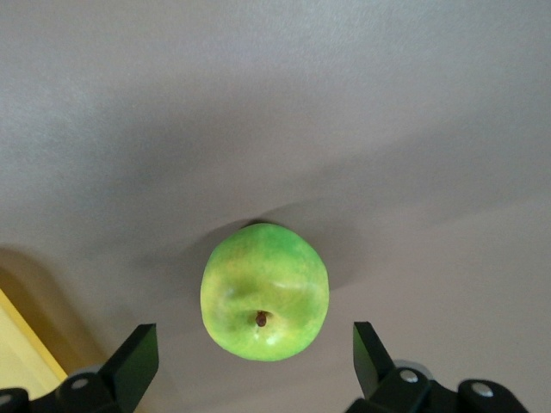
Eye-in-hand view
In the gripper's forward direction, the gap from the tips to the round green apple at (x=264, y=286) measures 1.7 centimetres.
